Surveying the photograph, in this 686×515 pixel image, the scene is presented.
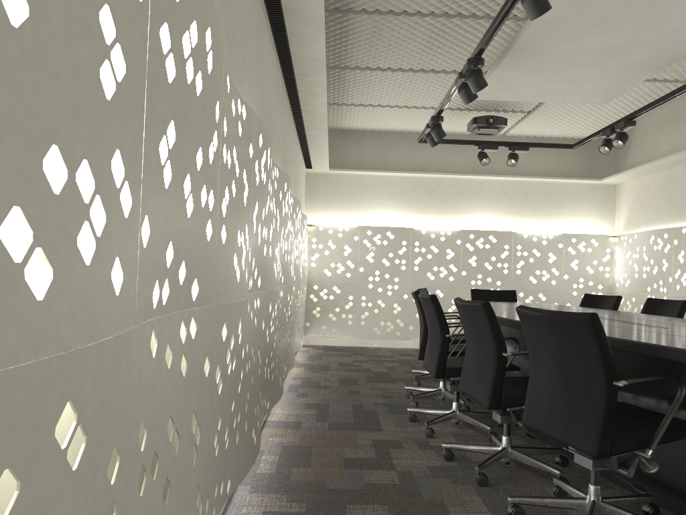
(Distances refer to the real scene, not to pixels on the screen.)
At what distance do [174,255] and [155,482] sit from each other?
41 centimetres

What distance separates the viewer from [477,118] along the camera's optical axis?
558cm

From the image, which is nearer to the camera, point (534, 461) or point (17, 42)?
point (17, 42)

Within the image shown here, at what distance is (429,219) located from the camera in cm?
704

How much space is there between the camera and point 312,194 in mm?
7017

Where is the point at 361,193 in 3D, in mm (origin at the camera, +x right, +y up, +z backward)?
(218, 757, -7030)

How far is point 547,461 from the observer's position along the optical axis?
2.79m

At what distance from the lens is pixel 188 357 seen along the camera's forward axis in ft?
4.26

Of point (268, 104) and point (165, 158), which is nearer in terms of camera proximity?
point (165, 158)

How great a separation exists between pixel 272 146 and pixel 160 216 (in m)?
2.35

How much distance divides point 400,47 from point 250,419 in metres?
3.04

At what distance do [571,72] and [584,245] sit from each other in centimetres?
380

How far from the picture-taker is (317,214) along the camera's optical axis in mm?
7014

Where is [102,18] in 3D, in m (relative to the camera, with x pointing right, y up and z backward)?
(-0.36, 0.35, -0.88)

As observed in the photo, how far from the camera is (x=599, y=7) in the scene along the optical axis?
2.81 m

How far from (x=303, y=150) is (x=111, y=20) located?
16.4ft

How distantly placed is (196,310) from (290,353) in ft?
10.4

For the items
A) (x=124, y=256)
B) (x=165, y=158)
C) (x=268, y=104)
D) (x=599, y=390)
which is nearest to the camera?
(x=124, y=256)

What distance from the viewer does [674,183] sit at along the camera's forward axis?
5.86m

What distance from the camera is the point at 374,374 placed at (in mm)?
5064

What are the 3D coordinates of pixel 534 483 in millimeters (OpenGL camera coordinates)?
(802, -945, -2490)

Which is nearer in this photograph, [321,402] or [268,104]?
[268,104]

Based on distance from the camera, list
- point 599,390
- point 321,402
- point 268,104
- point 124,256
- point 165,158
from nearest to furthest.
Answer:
point 124,256, point 165,158, point 599,390, point 268,104, point 321,402
